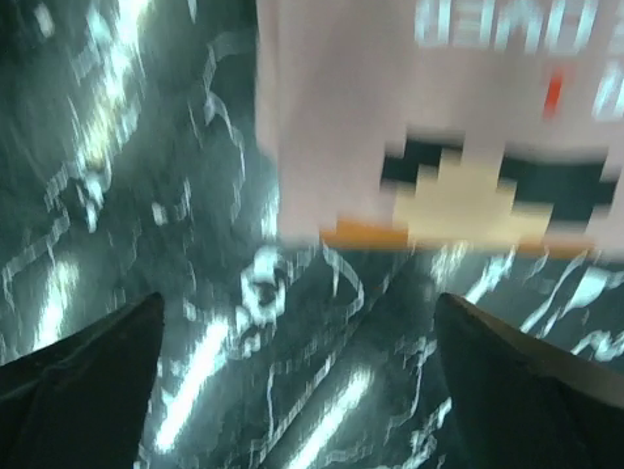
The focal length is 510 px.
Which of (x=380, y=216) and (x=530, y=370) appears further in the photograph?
(x=380, y=216)

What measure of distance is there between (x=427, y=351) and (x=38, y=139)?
0.712 ft

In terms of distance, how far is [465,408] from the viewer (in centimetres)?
12.5

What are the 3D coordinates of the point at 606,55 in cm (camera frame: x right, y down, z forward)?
(8.9, -5.4, 15.6)

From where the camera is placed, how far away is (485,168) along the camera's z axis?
7.10 inches

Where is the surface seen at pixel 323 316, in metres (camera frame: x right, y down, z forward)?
(0.006, 0.042, 0.266)

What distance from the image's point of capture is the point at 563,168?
174mm

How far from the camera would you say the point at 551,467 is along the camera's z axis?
82mm

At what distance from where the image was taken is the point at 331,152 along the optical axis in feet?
0.621

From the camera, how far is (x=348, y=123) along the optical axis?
0.184 meters

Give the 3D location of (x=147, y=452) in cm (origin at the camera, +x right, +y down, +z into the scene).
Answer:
(-10.7, 14.1, 32.7)

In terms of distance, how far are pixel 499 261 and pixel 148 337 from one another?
0.571 ft

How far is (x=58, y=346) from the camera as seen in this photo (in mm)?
102

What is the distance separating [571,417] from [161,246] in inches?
8.11

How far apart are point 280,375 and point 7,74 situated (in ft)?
0.651

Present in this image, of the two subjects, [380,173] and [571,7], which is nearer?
[571,7]

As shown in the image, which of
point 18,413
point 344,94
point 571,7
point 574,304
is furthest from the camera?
point 574,304

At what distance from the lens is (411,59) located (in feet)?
0.554

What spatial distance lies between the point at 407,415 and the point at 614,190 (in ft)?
0.596

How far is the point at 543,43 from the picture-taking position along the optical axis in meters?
0.157

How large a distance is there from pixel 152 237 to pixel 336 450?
17.8 cm

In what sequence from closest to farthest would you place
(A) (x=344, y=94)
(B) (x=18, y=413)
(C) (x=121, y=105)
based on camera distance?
(B) (x=18, y=413) < (A) (x=344, y=94) < (C) (x=121, y=105)
